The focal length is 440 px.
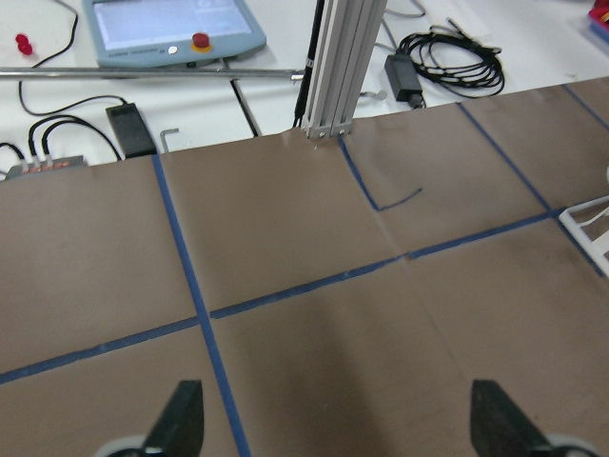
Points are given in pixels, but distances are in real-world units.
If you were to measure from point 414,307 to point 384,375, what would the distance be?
0.291 feet

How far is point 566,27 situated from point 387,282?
97.1cm

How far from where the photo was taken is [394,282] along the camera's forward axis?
0.512m

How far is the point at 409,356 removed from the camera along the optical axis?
0.466 m

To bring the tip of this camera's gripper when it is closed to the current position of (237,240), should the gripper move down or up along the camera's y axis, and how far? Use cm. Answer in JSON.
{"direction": "up", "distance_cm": 4.6}

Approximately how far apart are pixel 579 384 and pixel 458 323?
5.57 inches

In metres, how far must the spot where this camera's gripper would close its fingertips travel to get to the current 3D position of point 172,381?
0.305

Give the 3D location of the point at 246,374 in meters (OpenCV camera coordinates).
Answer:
(-0.058, 0.141, 0.431)

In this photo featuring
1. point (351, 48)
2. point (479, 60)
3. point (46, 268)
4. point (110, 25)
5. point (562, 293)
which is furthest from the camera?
point (479, 60)

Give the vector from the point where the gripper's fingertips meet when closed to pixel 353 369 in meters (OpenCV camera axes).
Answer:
(0.035, 0.085, 0.289)

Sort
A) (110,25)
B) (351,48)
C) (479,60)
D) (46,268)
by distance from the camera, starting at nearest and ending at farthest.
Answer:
1. (46,268)
2. (351,48)
3. (110,25)
4. (479,60)

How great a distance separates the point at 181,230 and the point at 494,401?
431 millimetres

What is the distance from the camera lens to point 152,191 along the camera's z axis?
53.2 centimetres

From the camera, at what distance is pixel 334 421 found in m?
0.420

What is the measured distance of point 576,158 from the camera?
2.244ft

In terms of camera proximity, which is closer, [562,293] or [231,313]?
[231,313]

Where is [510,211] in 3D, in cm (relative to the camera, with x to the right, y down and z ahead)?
(27.7, -2.5, 60.0)

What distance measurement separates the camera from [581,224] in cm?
60.3

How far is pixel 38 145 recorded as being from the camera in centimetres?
61.6

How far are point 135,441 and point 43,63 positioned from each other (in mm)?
646

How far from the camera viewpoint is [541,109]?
2.438 feet

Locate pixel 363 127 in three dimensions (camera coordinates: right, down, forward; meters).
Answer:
(0.083, -0.152, 0.649)

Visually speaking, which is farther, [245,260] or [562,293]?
[562,293]

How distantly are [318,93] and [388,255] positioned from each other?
0.713 ft

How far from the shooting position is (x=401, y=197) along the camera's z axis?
0.585 meters

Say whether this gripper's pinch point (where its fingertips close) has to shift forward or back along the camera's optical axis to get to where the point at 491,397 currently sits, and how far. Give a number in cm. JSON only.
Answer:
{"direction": "back", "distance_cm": 2.9}
